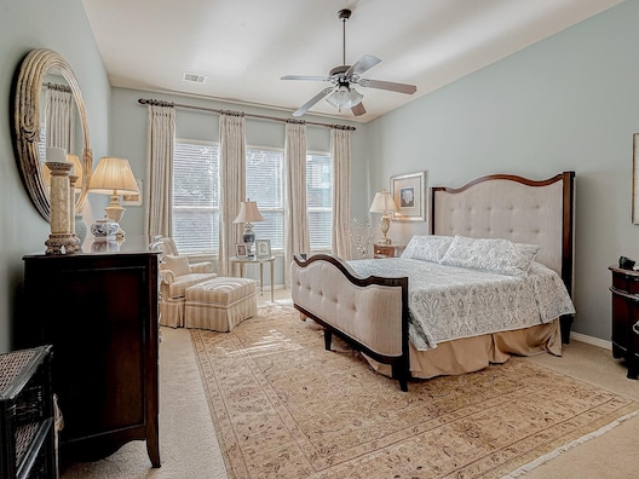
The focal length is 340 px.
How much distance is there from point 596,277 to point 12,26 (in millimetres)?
4631

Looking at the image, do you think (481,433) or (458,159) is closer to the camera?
(481,433)

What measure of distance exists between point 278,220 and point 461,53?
3.58 metres

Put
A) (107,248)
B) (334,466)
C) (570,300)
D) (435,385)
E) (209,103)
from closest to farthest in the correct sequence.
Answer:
(334,466) → (107,248) → (435,385) → (570,300) → (209,103)

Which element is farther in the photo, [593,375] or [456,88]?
[456,88]

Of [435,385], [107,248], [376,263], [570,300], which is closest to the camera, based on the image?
[107,248]

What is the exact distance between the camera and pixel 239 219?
494cm

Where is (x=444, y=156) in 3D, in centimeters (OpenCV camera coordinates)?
(180, -119, 496)

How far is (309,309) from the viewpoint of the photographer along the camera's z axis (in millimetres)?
3528

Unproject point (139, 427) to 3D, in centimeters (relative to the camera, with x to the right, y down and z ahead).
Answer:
(-87, 91, 167)

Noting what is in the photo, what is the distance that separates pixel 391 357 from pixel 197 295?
230 centimetres

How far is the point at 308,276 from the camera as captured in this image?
139 inches

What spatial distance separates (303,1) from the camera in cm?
291

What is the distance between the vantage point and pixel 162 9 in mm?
3036

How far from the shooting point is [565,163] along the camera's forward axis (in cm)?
353

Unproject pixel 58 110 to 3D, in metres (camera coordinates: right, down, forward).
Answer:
(-1.56, -0.77, 2.03)

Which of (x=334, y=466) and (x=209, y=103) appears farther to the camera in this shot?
(x=209, y=103)

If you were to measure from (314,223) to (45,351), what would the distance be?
520cm

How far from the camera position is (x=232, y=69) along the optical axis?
13.9ft

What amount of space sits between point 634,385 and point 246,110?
559 centimetres

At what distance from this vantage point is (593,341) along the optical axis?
3.36 metres

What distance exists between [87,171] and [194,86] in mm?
2726

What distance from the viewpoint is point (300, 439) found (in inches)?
75.8
